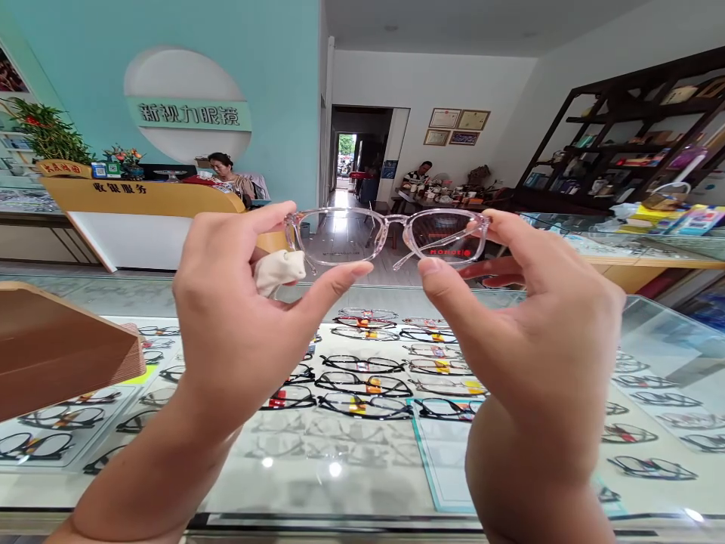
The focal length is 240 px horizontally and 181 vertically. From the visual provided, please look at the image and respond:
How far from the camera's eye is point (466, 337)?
0.131 metres

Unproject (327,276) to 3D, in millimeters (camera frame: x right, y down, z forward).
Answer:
(-21, 4, 138)

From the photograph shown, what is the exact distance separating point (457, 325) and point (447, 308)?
1.3 cm

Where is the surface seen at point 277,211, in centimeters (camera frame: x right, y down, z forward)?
(-5.0, -4.7, 13.1)

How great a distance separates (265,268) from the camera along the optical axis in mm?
118

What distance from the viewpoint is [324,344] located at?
70.7 cm

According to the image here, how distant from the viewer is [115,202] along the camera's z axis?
152.4cm

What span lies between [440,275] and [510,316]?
0.043 meters

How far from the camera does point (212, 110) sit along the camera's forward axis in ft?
7.474

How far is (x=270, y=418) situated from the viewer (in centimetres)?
49.9

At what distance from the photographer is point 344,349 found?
2.314 feet

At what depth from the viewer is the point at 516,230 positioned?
154 millimetres

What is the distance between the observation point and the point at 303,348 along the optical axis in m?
0.129

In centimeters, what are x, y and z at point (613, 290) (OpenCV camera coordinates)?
(11.8, 1.1, 12.7)
